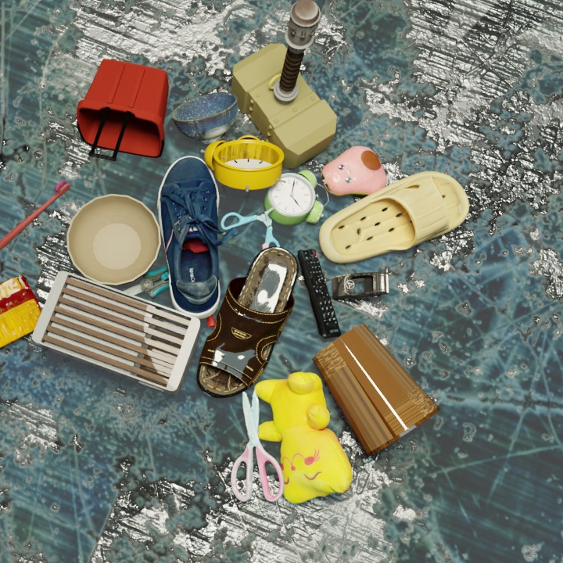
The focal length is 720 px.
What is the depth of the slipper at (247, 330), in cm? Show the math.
Edges: (279, 247), (217, 396)
Physical size across the view ≈ 25.7 cm
Size in pixels = √((279 - 217)² + (396 - 247)²) = 161 px
Depth = focal length × physical size / size in pixels = 720 × 25.7 / 161 = 114.9 cm
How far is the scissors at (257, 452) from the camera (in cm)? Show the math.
Edges: (245, 392), (244, 501)
Physical size across the view ≈ 17.0 cm
Size in pixels = √((245 - 244)² + (501 - 392)²) = 109 px
Depth = focal length × physical size / size in pixels = 720 × 17.0 / 109 = 112.3 cm
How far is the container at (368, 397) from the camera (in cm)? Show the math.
Edges: (341, 336), (406, 434)
Physical size across the view ≈ 18.1 cm
Size in pixels = √((406 - 341)² + (434 - 336)²) = 118 px
Depth = focal length × physical size / size in pixels = 720 × 18.1 / 118 = 110.4 cm
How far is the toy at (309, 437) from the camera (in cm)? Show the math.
Edges: (279, 379), (320, 496)
Physical size across the view ≈ 19.1 cm
Size in pixels = √((320 - 279)² + (496 - 379)²) = 124 px
Depth = focal length × physical size / size in pixels = 720 × 19.1 / 124 = 110.9 cm
